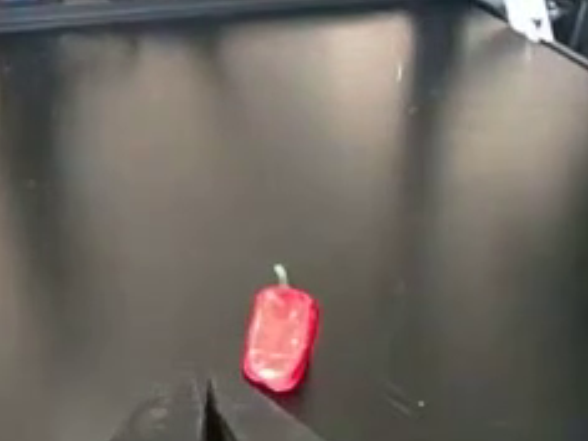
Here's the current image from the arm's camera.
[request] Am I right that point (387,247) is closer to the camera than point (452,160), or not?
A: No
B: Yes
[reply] B: Yes
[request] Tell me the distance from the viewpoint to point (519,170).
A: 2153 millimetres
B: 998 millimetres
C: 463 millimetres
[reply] C: 463 millimetres
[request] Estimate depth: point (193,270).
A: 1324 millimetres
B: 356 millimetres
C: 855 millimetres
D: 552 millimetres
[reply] B: 356 millimetres
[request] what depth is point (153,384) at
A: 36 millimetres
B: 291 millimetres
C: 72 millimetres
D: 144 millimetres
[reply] B: 291 millimetres
